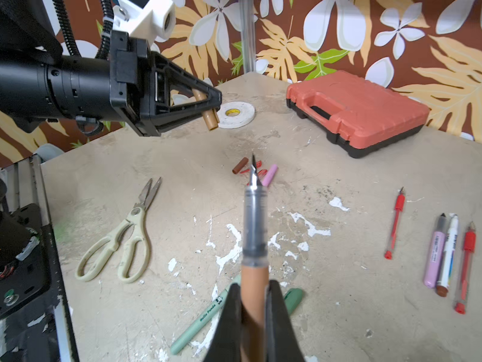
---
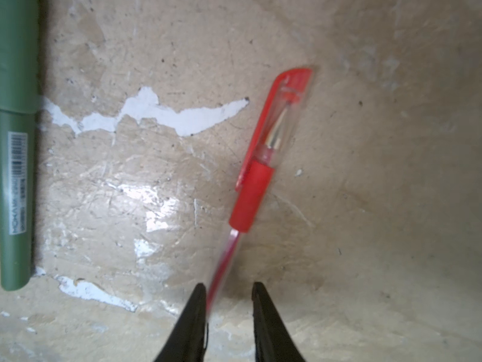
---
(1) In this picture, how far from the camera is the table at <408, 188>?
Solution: 10.0 cm
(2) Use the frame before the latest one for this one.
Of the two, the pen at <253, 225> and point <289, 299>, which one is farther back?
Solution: point <289, 299>
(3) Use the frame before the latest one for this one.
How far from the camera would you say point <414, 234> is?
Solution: 28.2 cm
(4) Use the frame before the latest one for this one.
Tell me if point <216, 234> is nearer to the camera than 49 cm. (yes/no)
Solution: yes
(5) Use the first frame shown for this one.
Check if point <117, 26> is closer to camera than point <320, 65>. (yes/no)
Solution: yes
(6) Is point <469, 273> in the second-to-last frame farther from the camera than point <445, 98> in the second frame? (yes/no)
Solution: yes
